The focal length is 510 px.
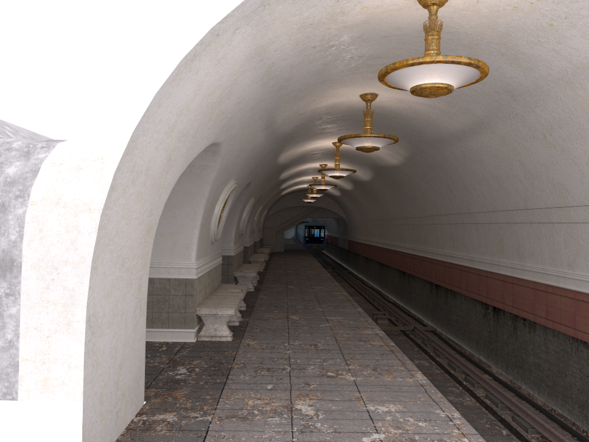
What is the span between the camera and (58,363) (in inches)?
203

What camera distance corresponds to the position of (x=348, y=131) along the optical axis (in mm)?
11739

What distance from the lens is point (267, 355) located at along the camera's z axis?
7109mm

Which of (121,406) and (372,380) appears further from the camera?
(372,380)

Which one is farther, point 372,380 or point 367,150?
point 367,150

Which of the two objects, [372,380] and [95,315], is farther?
[372,380]

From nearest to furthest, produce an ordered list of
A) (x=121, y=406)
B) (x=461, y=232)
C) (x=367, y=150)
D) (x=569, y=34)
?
(x=121, y=406), (x=569, y=34), (x=367, y=150), (x=461, y=232)

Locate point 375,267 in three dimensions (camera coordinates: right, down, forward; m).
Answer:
(3.79, 2.17, 23.95)

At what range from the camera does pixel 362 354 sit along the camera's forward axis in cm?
732

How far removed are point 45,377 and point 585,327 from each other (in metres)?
6.86

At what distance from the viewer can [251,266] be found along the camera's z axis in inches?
628

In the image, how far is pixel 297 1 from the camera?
13.6 feet

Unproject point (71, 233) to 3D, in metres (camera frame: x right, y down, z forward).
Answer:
(-2.28, 0.13, 5.21)

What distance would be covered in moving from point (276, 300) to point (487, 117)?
22.1 ft

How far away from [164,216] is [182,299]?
4.28 ft

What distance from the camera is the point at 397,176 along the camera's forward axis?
14.9 meters

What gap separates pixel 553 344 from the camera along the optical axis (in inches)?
320

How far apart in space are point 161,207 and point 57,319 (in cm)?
154

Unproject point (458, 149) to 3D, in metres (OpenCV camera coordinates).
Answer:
(3.10, -1.34, 9.64)

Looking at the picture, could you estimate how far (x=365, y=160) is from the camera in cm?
1537

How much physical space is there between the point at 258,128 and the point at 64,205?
11.0 ft

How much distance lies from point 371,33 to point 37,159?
12.9ft

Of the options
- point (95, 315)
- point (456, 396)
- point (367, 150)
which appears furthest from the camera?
point (456, 396)
